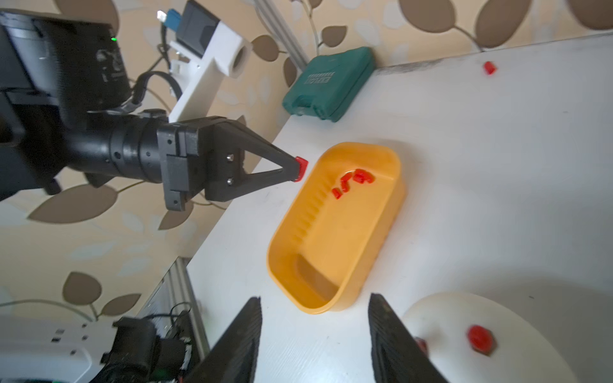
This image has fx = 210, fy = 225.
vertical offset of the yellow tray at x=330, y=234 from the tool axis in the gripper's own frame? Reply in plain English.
Go 153 mm down.
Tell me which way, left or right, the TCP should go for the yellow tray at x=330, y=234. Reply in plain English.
From what I can see, right.
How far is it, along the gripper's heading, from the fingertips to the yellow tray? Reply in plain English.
Around 245 mm to go.
